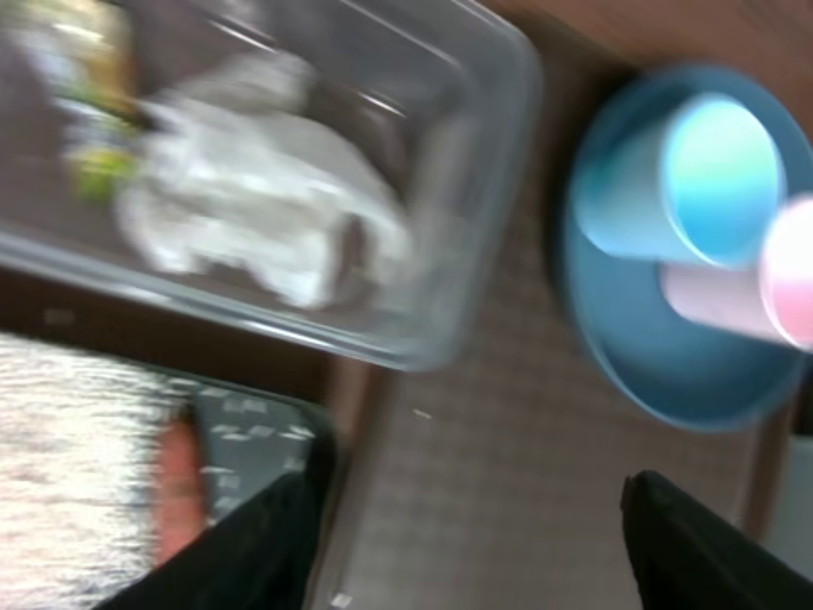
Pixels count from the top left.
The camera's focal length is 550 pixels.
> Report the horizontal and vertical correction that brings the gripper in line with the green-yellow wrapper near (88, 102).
5.1 in to the left; 2.1 in up
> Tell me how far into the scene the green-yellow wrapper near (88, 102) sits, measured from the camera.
7.5 in
